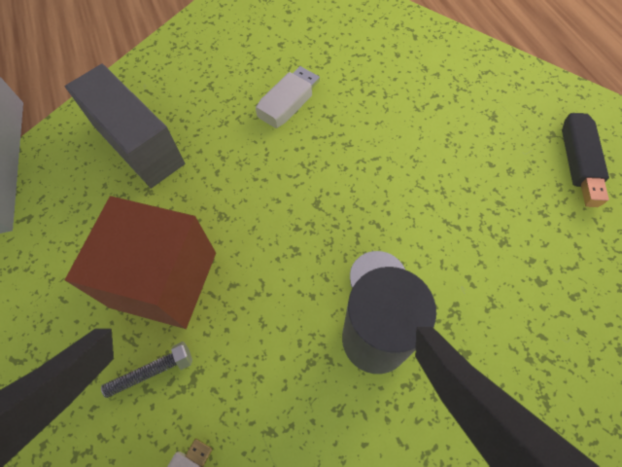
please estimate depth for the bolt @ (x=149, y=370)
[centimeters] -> Estimated at 17.4 cm.
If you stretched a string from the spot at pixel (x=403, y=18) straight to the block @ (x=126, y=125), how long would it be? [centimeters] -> That's roughly 18.0 cm.
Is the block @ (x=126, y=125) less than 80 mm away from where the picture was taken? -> no
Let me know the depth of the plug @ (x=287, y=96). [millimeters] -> Maybe 231 mm.
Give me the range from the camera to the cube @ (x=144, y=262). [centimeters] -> Maybe 16.2 cm.
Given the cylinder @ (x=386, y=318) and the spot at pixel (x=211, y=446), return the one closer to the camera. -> That would be the cylinder @ (x=386, y=318).
